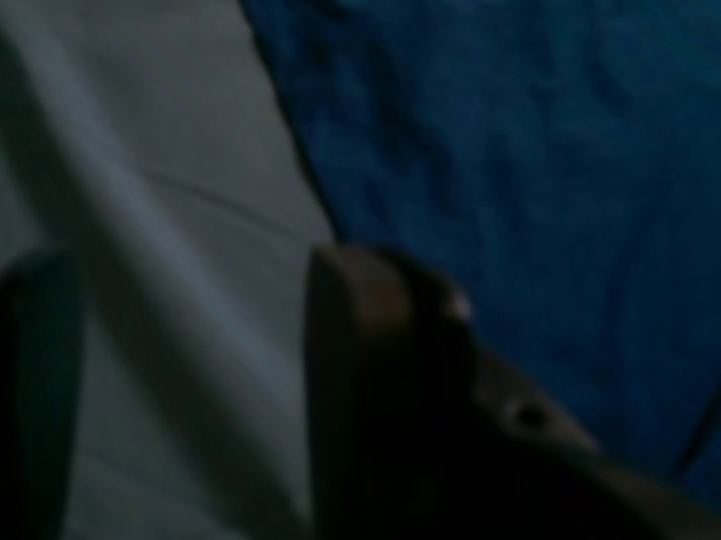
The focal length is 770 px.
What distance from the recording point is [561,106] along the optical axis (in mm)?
440

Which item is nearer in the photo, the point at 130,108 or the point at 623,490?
the point at 623,490

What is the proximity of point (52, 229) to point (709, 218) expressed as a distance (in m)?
0.323

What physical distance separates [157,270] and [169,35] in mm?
140

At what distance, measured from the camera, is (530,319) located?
1.223 feet

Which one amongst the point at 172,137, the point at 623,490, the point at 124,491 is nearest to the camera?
the point at 623,490

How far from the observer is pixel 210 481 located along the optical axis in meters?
0.294

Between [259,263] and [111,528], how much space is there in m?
0.135

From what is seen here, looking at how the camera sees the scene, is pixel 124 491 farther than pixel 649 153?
No

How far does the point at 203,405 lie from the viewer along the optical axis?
30.8 cm

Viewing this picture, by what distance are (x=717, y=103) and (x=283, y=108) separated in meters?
0.239

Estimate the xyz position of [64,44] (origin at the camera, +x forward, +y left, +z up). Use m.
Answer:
(0.380, 0.150, 0.114)

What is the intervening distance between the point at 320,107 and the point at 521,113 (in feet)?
0.348

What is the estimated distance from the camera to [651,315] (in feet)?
1.279

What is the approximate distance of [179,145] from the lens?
370mm

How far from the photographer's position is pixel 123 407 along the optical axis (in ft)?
0.980

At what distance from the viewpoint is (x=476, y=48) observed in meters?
0.444

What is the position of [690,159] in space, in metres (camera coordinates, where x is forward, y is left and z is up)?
(0.445, -0.166, 0.054)

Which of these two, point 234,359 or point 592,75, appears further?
point 592,75

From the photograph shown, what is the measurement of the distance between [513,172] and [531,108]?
43mm

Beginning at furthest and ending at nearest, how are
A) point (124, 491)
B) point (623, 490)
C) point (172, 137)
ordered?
point (172, 137) > point (124, 491) > point (623, 490)

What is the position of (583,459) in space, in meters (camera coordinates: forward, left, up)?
(0.076, -0.021, -0.018)

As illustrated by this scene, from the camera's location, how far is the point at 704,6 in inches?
19.90
